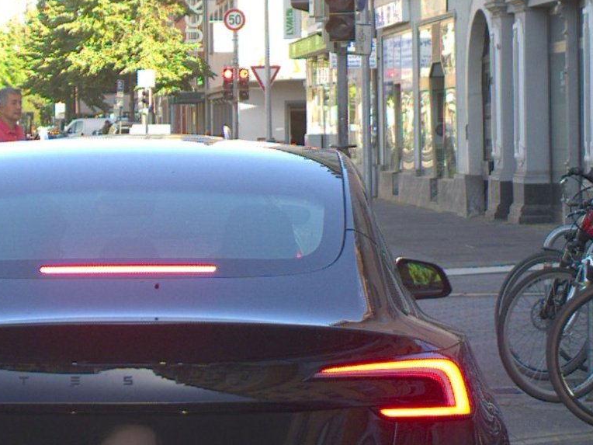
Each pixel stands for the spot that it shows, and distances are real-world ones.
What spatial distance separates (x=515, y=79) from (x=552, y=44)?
6.60 ft

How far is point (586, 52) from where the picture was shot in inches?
1478

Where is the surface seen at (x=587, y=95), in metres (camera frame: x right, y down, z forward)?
(4.07, -1.77, 37.58)

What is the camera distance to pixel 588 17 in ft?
116

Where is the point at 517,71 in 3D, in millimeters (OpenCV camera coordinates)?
(3248, -2216, 39377)

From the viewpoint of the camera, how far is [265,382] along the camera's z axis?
5742mm

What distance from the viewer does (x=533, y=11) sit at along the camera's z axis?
39.3 meters

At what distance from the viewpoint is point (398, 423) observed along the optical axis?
18.6 ft

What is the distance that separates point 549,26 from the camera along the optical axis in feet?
123

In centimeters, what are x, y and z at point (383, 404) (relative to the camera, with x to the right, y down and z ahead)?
(19, 39, 575)

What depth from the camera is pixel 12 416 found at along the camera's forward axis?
580 centimetres

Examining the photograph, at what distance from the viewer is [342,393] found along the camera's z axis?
5.74 m

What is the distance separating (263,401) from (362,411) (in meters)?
0.21

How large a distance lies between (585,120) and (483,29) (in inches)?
260

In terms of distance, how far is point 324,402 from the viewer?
18.9 feet
